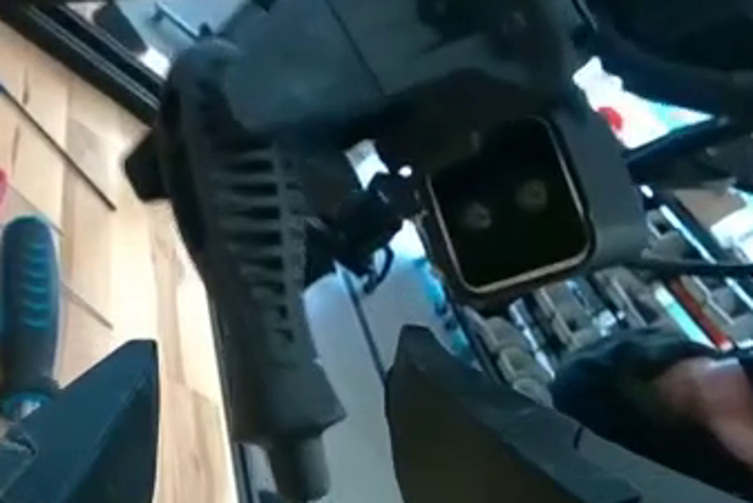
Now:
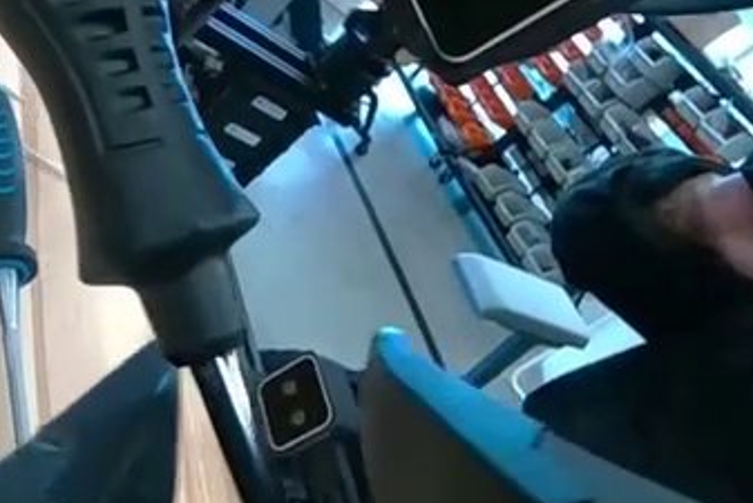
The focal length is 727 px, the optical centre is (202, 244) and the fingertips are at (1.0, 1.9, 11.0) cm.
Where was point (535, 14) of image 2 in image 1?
[535, 271]
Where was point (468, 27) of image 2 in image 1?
[486, 268]
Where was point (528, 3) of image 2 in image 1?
[530, 261]
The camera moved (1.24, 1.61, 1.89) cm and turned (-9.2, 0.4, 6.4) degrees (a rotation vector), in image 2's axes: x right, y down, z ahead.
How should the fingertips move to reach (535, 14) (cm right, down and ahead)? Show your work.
Match in image 1: (535, 271)
Lens distortion: small
With the camera's turn undone = (535, 271) rotated by (9.2, -0.4, -6.4) degrees = (527, 117)
Disparity in y = 117 - 14 = 103 px
Pixels from centre = 117 - 244 = -127 px
Depth = (focal length * move down - pixels from centre * move ahead) / disparity = (727 * 1.61 - (-127) * 1.89) / 103 = (1170.47 - (-240.03)) / 103 = 1410.5 / 103 = 13.7 cm
Right of the camera = (x - centre x) * depth / focal length = (535 - 202) * 13.7 / 727 = 6.3 cm
Down from the camera = (y - centre y) * depth / focal length = (14 - 244) * 13.7 / 727 = -4.3 cm
From the fingertips = (right, down, depth) - fingertips = (6.3, -4.3, 13.7) - (1.0, 1.9, 11.0) = (5.3, -6.2, 2.7) cm
Between the fingers? no
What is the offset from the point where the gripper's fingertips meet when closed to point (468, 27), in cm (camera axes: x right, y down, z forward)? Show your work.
Match in image 1: (486, 268)
Lens distortion: small
With the camera's turn undone = (486, 268) rotated by (9.2, -0.4, -6.4) degrees = (478, 119)
Disparity in y = 119 - 27 = 92 px
Pixels from centre = 119 - 244 = -125 px
Depth = (focal length * move down - pixels from centre * move ahead) / disparity = (727 * 1.61 - (-125) * 1.89) / 92 = (1170.47 - (-236.25)) / 92 = 1406.72 / 92 = 15.3 cm
Right of the camera = (x - centre x) * depth / focal length = (468 - 202) * 15.3 / 727 = 5.6 cm
Down from the camera = (y - centre y) * depth / focal length = (27 - 244) * 15.3 / 727 = -4.6 cm
From the fingertips = (right, down, depth) - fingertips = (5.6, -4.6, 15.3) - (1.0, 1.9, 11.0) = (4.6, -6.5, 4.3) cm
Between the fingers? no
